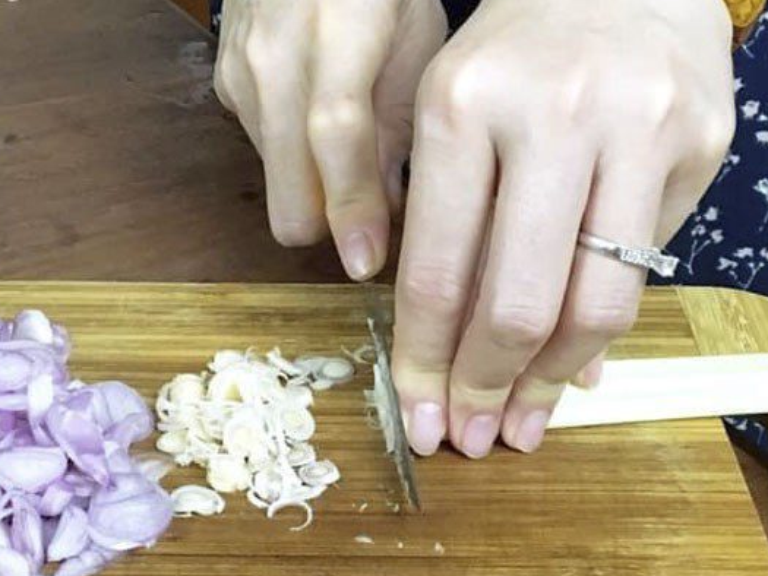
**Question:** how far away is the silver ring near (632, 255) from the camera in this shot
**Answer:** 473mm

**Question:** Depth of the knife near (389, 393) from the viewer?
**Answer:** 553mm

**Question:** Depth estimate for the surface at (205, 535), please.
**Answer:** 516mm

**Question:** What's the range from the camera to the surface at (520, 9)?
**Answer:** 463mm

**Question:** What's the distance to the surface at (735, 10) from the camera position?
**Answer:** 489mm

**Question:** From where this photo was taken, how far away is the surface at (506, 199)?
**Answer:** 465mm

**Question:** Not the pixel distance, the real one: how far is the silver ring near (632, 255) from the knife near (389, 393)?
**Answer:** 100mm

**Question:** Next, the distance between the surface at (735, 10) and the surface at (520, 9).
**Answer:** 58mm

